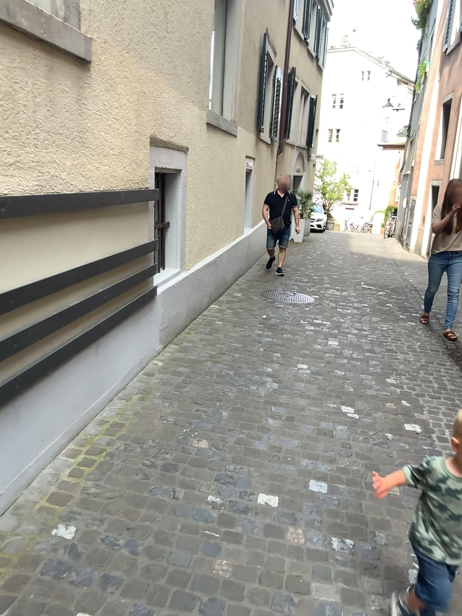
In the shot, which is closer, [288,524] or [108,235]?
[288,524]

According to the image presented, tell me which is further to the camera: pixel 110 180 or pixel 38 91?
pixel 110 180

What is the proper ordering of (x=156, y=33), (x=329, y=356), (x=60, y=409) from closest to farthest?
1. (x=60, y=409)
2. (x=156, y=33)
3. (x=329, y=356)

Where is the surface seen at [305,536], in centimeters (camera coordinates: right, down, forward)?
(32, 100, 218)

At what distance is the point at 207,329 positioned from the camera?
491 centimetres

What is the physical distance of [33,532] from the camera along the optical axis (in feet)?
6.53

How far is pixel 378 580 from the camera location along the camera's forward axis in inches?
78.0

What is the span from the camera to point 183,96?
4.28 metres

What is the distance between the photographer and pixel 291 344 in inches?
187

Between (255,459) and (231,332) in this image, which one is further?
(231,332)

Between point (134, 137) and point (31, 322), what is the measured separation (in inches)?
62.7

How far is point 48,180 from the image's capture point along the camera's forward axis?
228 centimetres

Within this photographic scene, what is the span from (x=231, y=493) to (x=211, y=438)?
1.69ft

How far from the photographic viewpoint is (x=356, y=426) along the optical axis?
3.21 m

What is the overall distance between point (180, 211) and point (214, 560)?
10.7 ft

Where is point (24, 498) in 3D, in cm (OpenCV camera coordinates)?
(-87, 84, 218)

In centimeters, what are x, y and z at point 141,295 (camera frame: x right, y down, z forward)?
(-63, -4, 367)

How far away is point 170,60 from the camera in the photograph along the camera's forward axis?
386cm

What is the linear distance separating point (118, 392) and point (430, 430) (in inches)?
79.3

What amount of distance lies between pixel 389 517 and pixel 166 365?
6.66 ft

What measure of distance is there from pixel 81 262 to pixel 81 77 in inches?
35.7

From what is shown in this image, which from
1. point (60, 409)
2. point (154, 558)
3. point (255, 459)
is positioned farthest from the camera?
point (255, 459)

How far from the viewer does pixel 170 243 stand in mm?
4512
